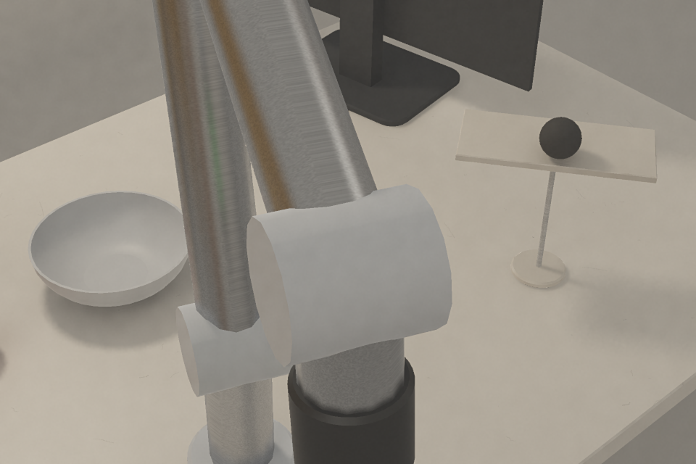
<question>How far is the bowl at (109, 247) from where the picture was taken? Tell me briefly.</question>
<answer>Depth: 136 cm.</answer>
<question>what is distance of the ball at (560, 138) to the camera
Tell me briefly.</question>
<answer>It's 119 cm away.</answer>
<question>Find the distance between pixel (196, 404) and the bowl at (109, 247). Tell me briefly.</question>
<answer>approx 27 cm</answer>
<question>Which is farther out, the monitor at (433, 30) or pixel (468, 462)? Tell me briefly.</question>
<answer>The monitor at (433, 30) is the farther one.</answer>
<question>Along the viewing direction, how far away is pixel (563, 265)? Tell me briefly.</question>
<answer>Close to 135 cm.</answer>
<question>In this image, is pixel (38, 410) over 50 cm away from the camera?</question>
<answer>yes</answer>
